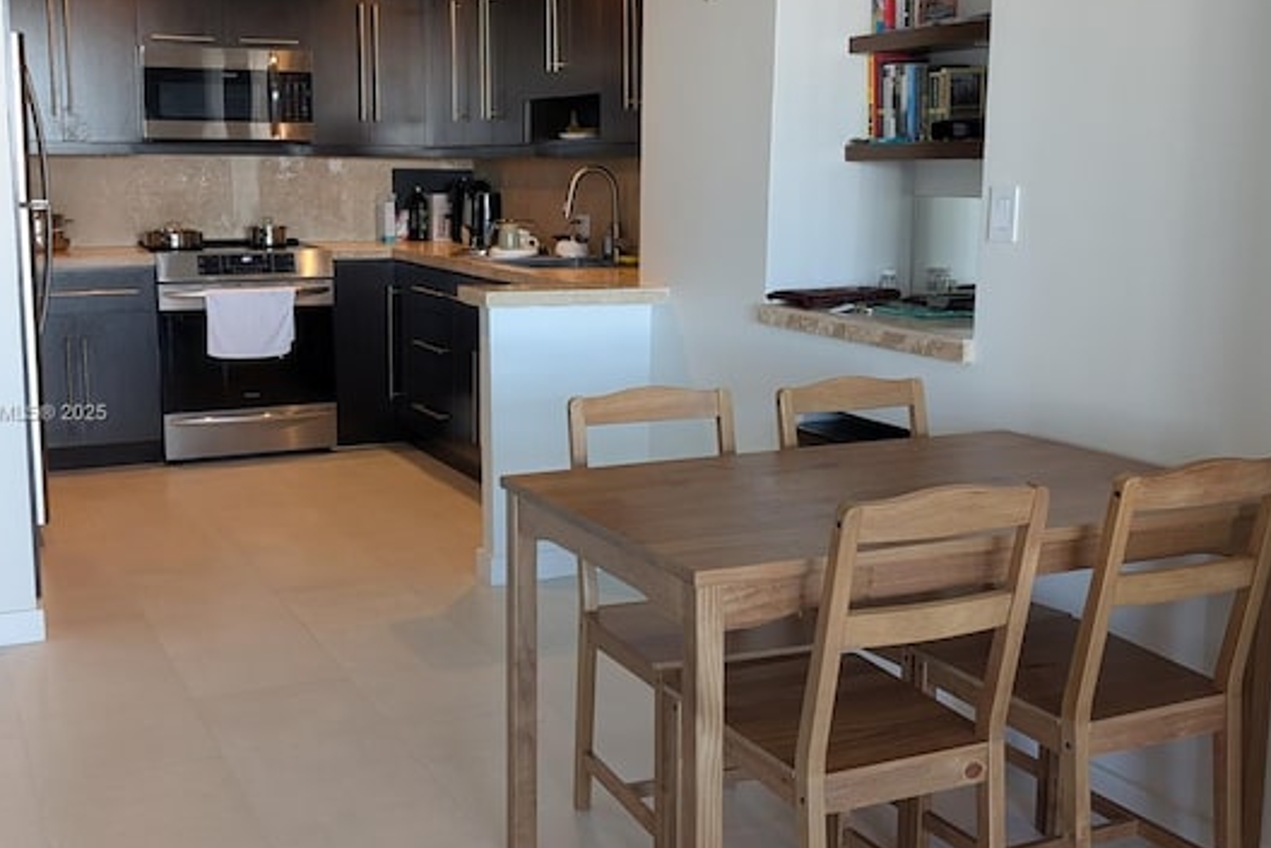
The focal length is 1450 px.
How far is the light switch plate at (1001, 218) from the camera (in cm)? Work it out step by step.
Endpoints: (1004, 185), (1001, 244)
Actual size ≈ 12.8 cm
Size in the image = √((1004 − 1001)² + (244 − 185)²) = 59 px
Distance from the camera = focal length × actual size ÷ size in the image = 1450 × 12.8 ÷ 59 = 314.6 cm
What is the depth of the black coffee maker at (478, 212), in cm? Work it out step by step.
Endpoints: (475, 176), (475, 250)
Actual size ≈ 36.0 cm
Size in the image = 250 − 176 = 74 px
Distance from the camera = focal length × actual size ÷ size in the image = 1450 × 36.0 ÷ 74 = 705.4 cm
